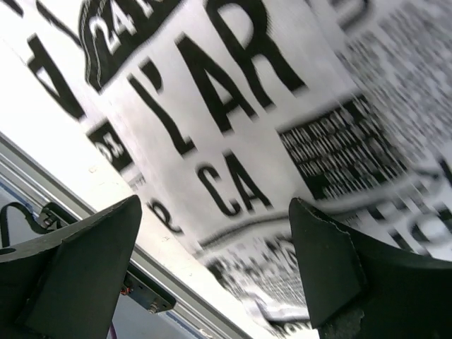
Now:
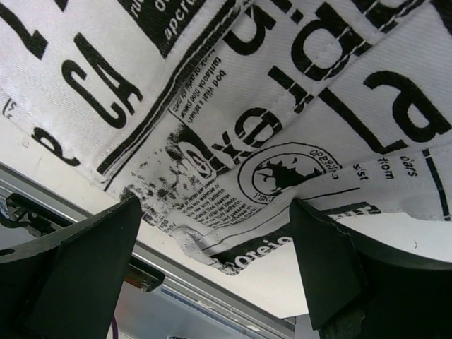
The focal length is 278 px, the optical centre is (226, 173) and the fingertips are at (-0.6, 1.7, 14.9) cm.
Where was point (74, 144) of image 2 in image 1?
[185, 220]
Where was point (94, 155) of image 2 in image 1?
[200, 231]
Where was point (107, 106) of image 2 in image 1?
[226, 200]
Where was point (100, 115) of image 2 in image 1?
[217, 203]
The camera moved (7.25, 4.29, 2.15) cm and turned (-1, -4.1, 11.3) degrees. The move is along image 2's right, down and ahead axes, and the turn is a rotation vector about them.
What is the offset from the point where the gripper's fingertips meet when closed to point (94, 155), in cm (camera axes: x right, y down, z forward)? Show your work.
In image 1: (200, 231)
Lens distortion: small
With the camera's turn undone = (200, 231) rotated by (1, 4.1, -11.3) degrees = (231, 228)
Parallax in x = 231 - 94 = 137 px
Pixels from centre = 231 - 226 = 5 px
Depth = (focal length * move right - pixels from centre * move ahead) / parallax = (278 * 7.25 - 5 * 2.15) / 137 = (2015.5 - 10.75) / 137 = 2004.75 / 137 = 14.6 cm
Right of the camera = (x - centre x) * depth / focal length = (94 - 226) * 14.6 / 278 = -6.9 cm
Down from the camera = (y - centre y) * depth / focal length = (155 - 173) * 14.6 / 278 = -0.9 cm
Offset = (right, down, depth) - fingertips = (-6.9, -0.9, 14.6) - (-0.6, 1.7, 14.9) = (-6.3, -2.6, -0.3) cm
Would the fingertips close on that exact spot? no
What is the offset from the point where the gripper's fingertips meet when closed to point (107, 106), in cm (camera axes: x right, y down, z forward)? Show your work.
In image 1: (226, 200)
Lens distortion: small
With the camera's turn undone = (226, 200) rotated by (1, 4.1, -11.3) degrees = (251, 193)
Parallax in x = 251 - 107 = 144 px
Pixels from centre = 251 - 226 = 25 px
Depth = (focal length * move right - pixels from centre * move ahead) / parallax = (278 * 7.25 - 25 * 2.15) / 144 = (2015.5 - 53.75) / 144 = 1961.75 / 144 = 13.6 cm
Right of the camera = (x - centre x) * depth / focal length = (107 - 226) * 13.6 / 278 = -5.8 cm
Down from the camera = (y - centre y) * depth / focal length = (106 - 173) * 13.6 / 278 = -3.3 cm
Offset = (right, down, depth) - fingertips = (-5.8, -3.3, 13.6) - (-0.6, 1.7, 14.9) = (-5.2, -5.0, -1.3) cm
Would the fingertips close on that exact spot? no
